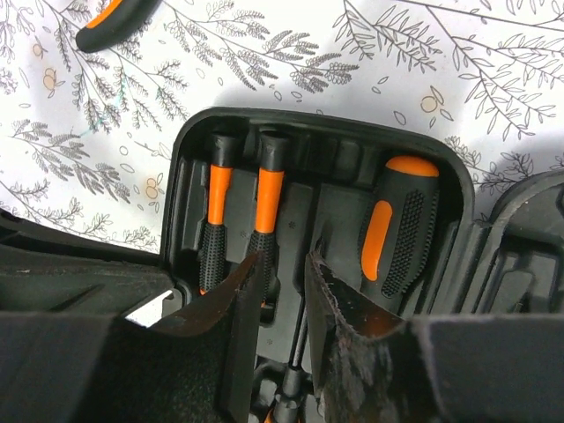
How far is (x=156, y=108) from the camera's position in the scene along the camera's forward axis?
0.207 metres

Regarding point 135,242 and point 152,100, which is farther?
point 135,242

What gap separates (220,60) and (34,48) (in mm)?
134

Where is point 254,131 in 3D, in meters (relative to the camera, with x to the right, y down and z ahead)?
(-0.015, -0.041, 0.167)

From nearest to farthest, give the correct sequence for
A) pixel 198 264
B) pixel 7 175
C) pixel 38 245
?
pixel 38 245 → pixel 198 264 → pixel 7 175

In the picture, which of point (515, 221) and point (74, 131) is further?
point (74, 131)

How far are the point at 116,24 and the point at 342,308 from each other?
190 millimetres

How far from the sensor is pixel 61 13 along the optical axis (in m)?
0.209

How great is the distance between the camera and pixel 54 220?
0.259m

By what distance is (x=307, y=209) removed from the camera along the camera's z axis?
170 millimetres

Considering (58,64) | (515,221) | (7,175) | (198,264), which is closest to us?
(515,221)

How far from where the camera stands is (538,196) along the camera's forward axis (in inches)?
5.42

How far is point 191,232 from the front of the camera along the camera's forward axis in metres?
0.192

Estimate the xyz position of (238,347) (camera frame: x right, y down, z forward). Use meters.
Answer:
(-0.009, 0.026, 0.068)

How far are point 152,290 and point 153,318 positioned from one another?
0.230 feet

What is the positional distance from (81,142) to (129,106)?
0.159ft

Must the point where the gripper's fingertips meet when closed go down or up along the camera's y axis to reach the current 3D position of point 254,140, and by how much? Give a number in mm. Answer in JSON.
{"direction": "up", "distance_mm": 56}

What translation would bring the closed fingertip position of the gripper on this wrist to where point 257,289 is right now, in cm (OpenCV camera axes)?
(-0.8, 0.4, -4.4)

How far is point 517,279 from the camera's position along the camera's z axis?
5.82 inches

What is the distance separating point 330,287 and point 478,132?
0.115m

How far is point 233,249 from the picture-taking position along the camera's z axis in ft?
0.616

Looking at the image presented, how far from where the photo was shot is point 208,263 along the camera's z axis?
0.192 meters

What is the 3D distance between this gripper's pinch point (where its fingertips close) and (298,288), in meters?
0.039

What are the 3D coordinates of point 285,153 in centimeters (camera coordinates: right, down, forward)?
(0.0, -2.8, 15.7)

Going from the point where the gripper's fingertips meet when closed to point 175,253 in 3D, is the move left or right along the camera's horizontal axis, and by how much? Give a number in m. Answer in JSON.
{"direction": "left", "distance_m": 0.061}

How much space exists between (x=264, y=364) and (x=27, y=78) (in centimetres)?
24.3
